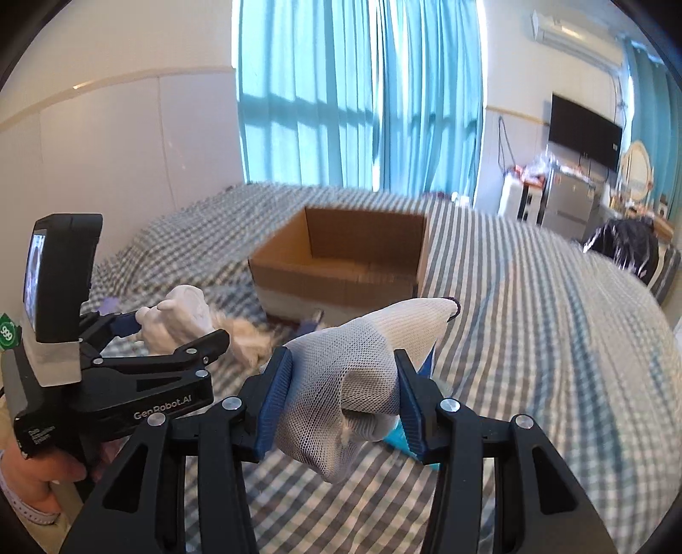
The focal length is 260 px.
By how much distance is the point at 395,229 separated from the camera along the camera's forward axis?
0.43 meters

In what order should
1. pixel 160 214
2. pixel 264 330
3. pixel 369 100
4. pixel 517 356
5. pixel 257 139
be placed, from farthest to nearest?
pixel 369 100, pixel 257 139, pixel 160 214, pixel 264 330, pixel 517 356

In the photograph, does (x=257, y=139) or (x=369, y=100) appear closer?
(x=257, y=139)

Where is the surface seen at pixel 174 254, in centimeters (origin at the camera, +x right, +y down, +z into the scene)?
(-37.8, -7.3, 51.1)

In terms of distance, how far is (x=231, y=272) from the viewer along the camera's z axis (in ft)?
1.54

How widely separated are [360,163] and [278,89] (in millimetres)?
1077

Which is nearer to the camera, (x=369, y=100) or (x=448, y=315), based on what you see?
(x=448, y=315)

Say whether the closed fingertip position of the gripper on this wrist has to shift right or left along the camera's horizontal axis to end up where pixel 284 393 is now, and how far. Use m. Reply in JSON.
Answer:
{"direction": "left", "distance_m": 0.023}

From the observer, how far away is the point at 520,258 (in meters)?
0.44

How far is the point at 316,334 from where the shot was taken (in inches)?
4.57

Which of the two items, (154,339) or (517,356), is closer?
(154,339)

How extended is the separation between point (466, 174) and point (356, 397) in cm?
245.8

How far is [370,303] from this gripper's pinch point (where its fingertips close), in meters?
0.17

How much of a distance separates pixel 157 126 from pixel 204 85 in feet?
0.76

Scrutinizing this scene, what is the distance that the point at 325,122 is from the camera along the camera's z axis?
1.36 metres

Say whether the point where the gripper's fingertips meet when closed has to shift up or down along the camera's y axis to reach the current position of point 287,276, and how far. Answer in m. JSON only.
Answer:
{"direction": "up", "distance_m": 0.048}

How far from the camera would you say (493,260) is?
0.46 m

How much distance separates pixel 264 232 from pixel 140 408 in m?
0.54

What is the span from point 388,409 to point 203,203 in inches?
33.46

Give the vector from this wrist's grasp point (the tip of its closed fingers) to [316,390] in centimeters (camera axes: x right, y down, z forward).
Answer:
(-1.0, 0.3, -3.6)

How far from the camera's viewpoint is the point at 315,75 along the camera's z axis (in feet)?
3.70

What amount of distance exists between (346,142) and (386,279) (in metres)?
1.69

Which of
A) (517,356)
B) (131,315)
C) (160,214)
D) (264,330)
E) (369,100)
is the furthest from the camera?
(369,100)

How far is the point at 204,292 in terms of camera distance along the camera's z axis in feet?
1.39

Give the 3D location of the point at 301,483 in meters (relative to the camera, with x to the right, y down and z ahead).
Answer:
(-0.034, 0.171, 0.179)

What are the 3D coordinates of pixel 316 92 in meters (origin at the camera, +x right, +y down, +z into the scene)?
(-0.141, -1.098, 1.193)

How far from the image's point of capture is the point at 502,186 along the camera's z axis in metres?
1.79
